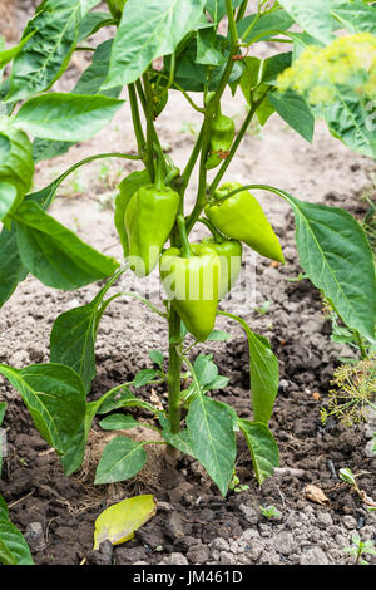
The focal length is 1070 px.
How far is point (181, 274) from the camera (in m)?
0.95
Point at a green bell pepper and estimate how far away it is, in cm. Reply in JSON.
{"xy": [192, 286], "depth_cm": 95.2}
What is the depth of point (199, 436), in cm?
99.3
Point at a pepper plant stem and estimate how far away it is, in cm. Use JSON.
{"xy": [174, 373], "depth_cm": 107.3}
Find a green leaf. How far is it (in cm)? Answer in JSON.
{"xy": [79, 335], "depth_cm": 103.5}
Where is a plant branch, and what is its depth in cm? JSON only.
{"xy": [236, 143], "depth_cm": 96.3}
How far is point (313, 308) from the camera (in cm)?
137.7
